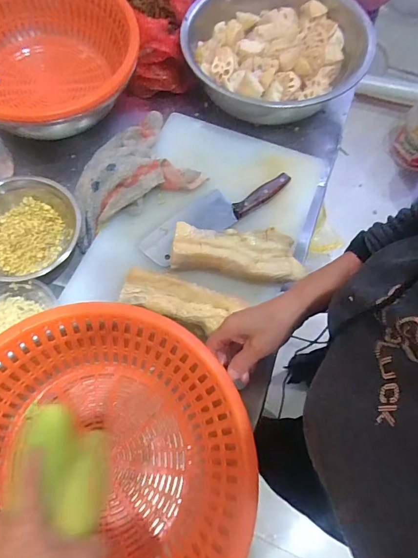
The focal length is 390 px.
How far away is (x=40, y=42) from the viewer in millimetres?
806

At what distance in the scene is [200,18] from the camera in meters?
0.76

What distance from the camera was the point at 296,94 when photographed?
2.465 ft

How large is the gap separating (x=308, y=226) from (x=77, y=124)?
48.3cm

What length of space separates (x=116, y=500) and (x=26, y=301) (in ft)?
1.06

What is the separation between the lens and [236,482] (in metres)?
0.45

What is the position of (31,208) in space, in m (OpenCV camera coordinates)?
(-0.322, -0.128, 0.664)

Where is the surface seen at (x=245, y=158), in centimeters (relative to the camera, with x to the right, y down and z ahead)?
(7.0, -23.7, 75.8)

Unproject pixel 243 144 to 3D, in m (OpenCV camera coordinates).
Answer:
(0.067, -0.271, 0.772)

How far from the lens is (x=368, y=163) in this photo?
1937mm

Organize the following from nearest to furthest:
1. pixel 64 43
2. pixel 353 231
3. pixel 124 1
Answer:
pixel 124 1 < pixel 64 43 < pixel 353 231

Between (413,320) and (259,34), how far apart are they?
720mm

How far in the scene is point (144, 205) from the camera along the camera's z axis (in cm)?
67.9

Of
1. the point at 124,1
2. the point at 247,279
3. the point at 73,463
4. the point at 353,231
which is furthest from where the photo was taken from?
the point at 353,231

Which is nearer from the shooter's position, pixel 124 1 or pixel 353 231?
pixel 124 1

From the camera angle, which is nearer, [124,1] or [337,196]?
[124,1]

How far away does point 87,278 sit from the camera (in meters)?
0.61

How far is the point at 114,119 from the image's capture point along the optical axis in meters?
0.76

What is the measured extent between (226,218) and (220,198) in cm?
4.3

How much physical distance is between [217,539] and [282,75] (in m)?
0.73

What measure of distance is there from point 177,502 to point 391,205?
64.61 inches

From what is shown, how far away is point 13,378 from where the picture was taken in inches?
19.52

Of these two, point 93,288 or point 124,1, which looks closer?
point 93,288
